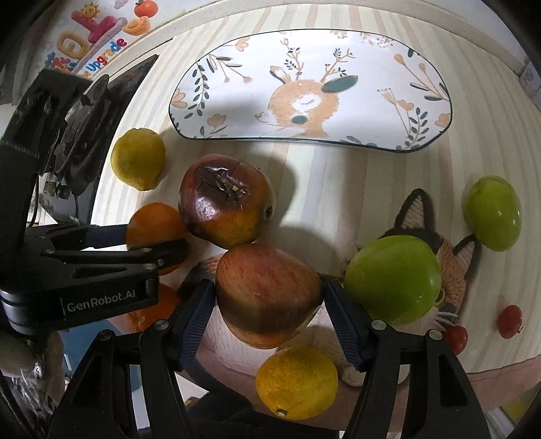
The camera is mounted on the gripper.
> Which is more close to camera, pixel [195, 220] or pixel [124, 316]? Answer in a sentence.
Out of pixel [195, 220] and pixel [124, 316], closest to the camera is pixel [195, 220].
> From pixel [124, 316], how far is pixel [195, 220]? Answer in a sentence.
The 3D distance between pixel [124, 316] and pixel [195, 220] comes to 123 millimeters.
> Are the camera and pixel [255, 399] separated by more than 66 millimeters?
yes
